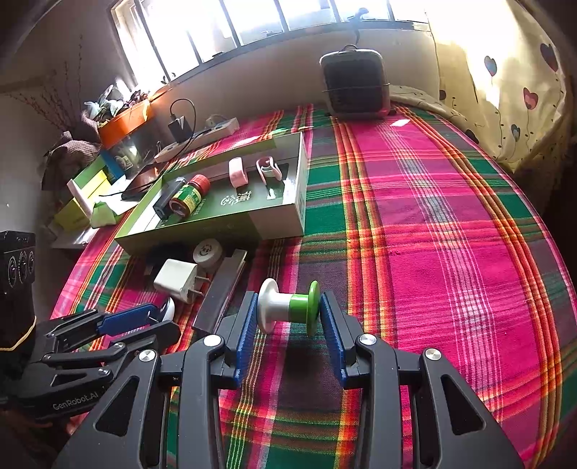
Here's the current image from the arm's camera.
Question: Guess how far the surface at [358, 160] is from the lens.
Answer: Around 0.245 m.

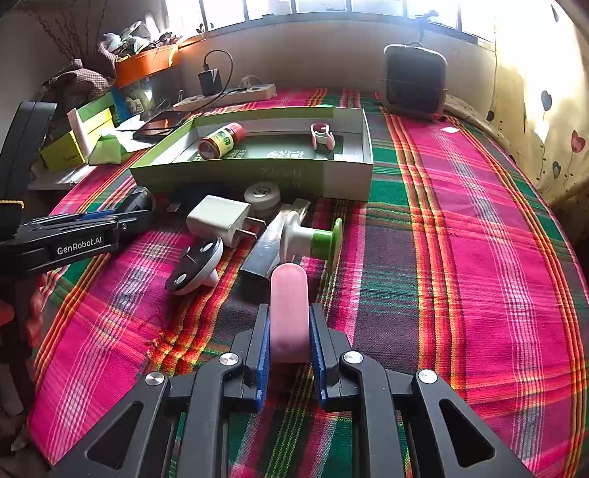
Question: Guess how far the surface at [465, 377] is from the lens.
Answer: Around 0.090 m.

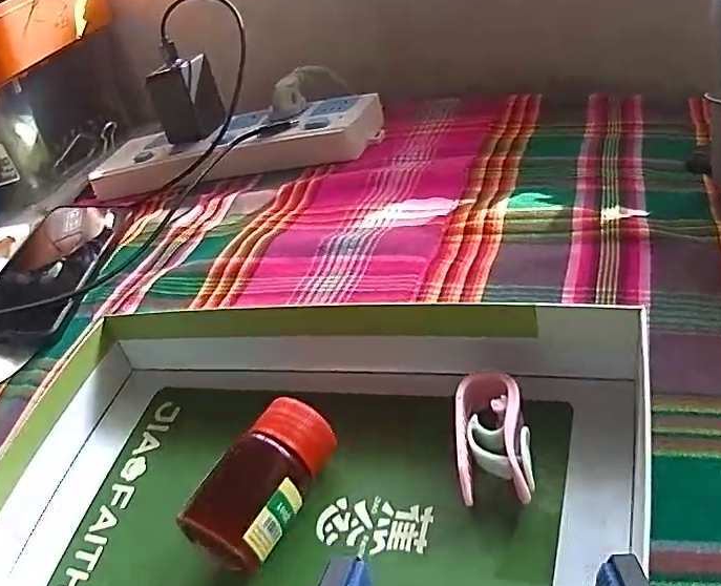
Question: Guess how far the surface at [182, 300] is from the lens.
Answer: Around 0.355 m.

